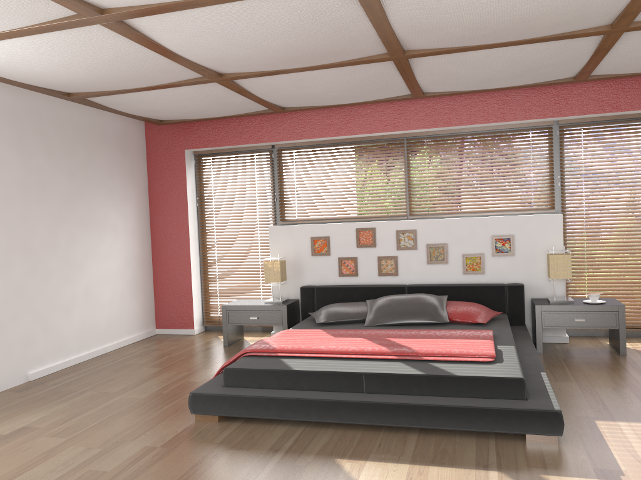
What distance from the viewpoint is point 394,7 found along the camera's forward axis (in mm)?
2993

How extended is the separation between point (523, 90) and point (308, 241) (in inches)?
101

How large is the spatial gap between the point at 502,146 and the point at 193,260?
11.7 feet

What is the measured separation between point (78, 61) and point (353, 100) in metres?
2.50

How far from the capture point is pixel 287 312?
545 centimetres

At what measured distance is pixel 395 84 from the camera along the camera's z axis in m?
4.70

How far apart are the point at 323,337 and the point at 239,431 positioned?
45.8 inches

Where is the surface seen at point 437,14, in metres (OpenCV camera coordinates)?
(0.64, -1.24, 3.05)

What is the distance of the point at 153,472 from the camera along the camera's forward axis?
2.80 metres

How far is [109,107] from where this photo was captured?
5154 millimetres

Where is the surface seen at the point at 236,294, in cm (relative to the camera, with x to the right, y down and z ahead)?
(-97, 63, 642)

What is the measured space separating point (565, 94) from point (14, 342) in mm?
5280

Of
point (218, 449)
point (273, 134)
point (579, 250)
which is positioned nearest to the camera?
point (218, 449)

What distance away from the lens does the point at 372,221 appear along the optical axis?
5916 mm

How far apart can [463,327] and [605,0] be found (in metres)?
2.57

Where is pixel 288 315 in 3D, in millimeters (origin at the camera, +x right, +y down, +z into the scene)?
(-317, 748, 5463)

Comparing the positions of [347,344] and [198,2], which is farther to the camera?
[347,344]

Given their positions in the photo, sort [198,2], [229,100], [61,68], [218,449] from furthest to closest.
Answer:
[229,100] > [61,68] > [218,449] > [198,2]

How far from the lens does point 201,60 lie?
3.77 m

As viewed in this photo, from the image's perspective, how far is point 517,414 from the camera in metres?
2.96

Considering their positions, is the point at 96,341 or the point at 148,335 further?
the point at 148,335

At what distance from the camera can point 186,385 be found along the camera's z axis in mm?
4319

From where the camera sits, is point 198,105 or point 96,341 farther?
point 96,341
